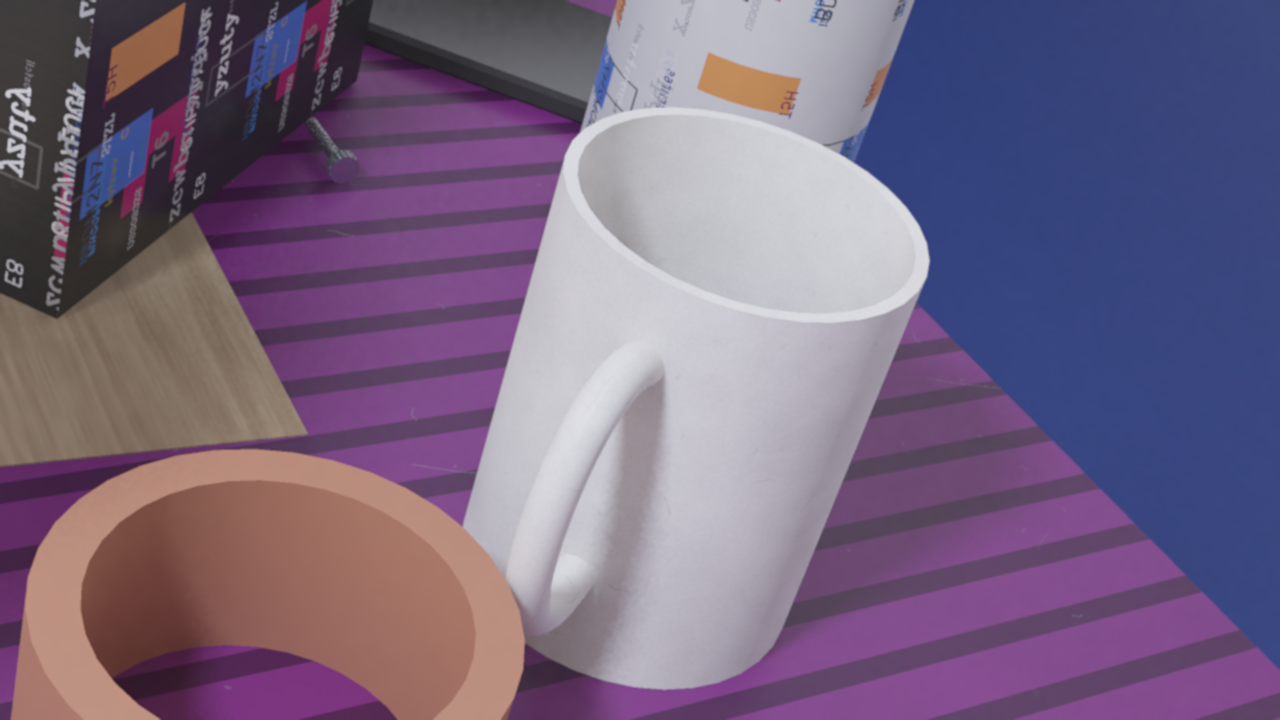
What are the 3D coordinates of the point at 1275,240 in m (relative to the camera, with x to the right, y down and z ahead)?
(0.834, -0.157, 2.706)

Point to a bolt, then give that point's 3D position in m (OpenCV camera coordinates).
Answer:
[337, 159], at (-0.089, -0.059, 0.610)

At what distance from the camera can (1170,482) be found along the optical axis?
7.156 ft

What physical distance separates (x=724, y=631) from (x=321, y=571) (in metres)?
0.094

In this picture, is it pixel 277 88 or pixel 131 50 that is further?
pixel 277 88

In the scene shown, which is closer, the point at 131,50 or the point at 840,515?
the point at 131,50

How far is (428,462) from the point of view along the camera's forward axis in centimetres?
52.2

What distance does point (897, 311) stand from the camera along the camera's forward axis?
1.424ft

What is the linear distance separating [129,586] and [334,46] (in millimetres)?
254

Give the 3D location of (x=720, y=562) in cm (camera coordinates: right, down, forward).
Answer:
(1.8, 4.5, 45.6)

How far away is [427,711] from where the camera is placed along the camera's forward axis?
17.21 inches

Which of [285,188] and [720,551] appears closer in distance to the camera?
[720,551]

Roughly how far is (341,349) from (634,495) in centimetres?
13.5

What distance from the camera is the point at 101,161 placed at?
514 millimetres

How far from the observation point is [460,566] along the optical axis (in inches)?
16.59

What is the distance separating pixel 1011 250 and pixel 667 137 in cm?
207.0

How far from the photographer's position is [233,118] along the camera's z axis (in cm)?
58.2

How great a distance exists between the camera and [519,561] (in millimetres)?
417
